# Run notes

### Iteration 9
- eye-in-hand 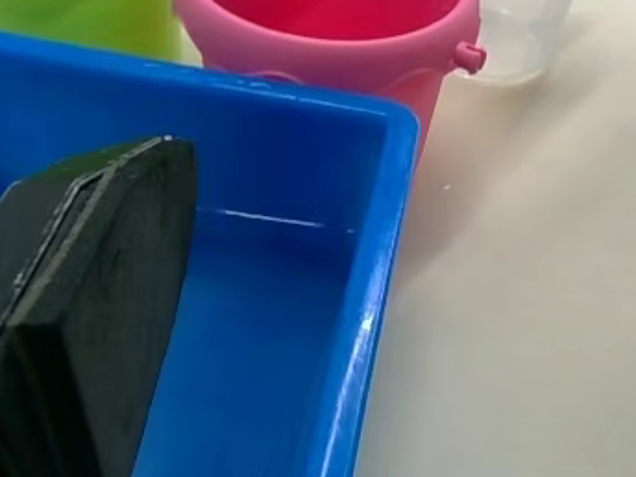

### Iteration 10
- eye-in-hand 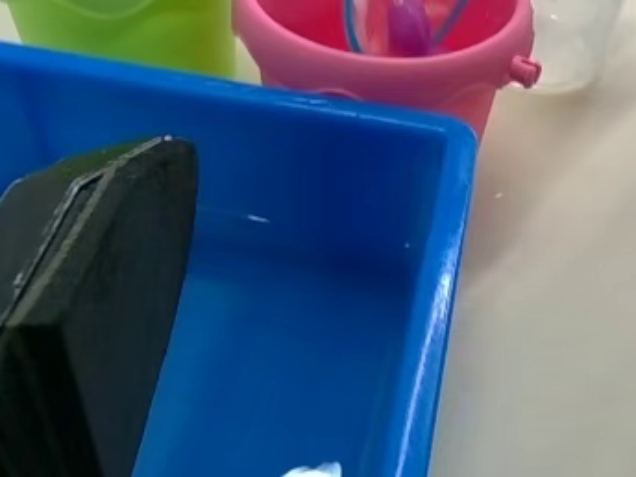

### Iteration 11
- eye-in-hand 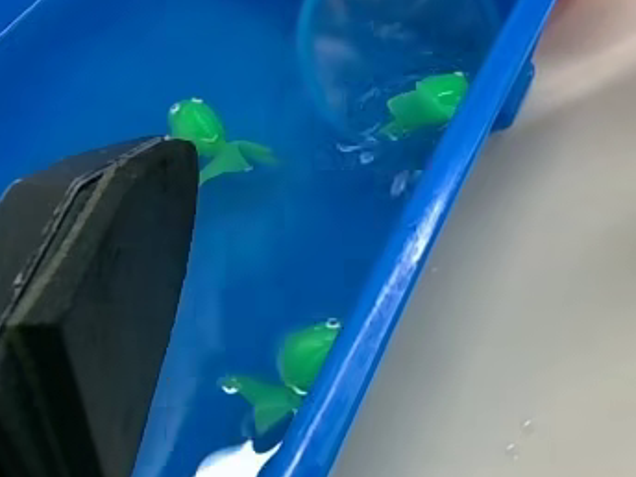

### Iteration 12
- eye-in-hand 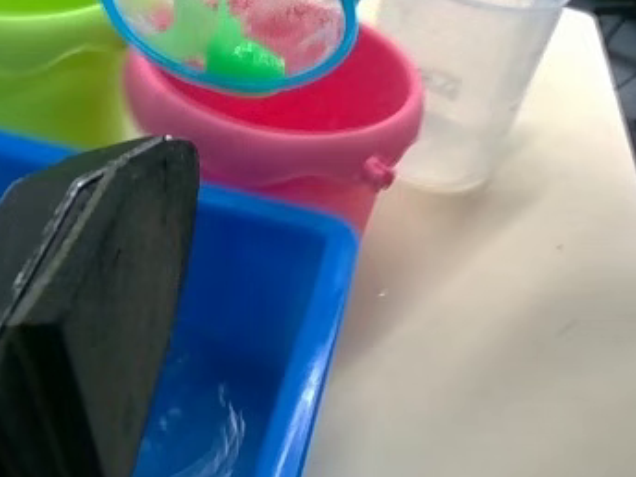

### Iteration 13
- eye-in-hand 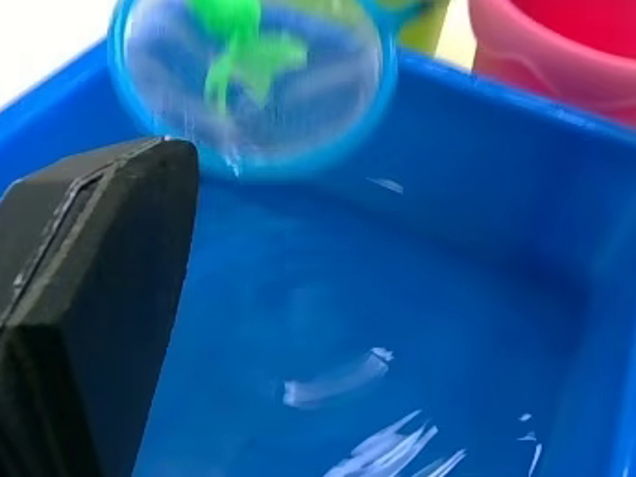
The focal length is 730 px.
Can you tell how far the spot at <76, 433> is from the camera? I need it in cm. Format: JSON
{"answer_cm": 6.7}
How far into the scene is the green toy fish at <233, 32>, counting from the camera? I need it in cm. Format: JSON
{"answer_cm": 18.8}
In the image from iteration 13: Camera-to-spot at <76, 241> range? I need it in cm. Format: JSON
{"answer_cm": 6.7}
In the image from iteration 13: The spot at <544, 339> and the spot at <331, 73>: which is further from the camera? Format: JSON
{"answer": "spot at <544, 339>"}
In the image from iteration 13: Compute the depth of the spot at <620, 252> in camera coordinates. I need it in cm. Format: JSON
{"answer_cm": 22.8}
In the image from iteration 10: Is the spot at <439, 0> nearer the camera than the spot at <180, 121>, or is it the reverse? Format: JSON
{"answer": "spot at <180, 121>"}
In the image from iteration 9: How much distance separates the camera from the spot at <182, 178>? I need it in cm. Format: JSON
{"answer_cm": 9.6}
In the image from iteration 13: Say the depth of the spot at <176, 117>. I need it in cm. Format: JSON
{"answer_cm": 17.9}
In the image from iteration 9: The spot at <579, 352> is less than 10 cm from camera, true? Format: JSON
{"answer": false}
